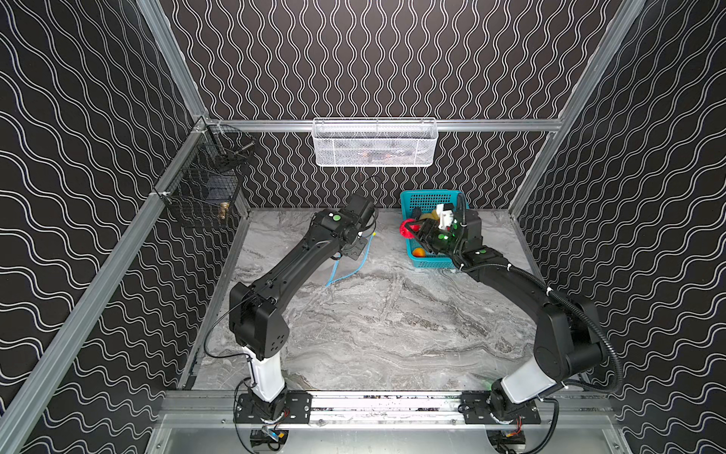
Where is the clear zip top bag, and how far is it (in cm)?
(346, 266), 106.1 cm
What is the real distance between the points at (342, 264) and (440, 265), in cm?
36.1
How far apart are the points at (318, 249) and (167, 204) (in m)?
0.474
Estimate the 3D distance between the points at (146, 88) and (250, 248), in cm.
58.2
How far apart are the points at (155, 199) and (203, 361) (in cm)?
48.5
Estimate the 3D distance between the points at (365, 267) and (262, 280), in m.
0.590
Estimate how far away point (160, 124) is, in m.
0.767
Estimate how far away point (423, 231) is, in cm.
78.1
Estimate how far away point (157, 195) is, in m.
0.702
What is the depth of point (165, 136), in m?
0.777
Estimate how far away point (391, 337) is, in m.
0.886
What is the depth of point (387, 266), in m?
1.049
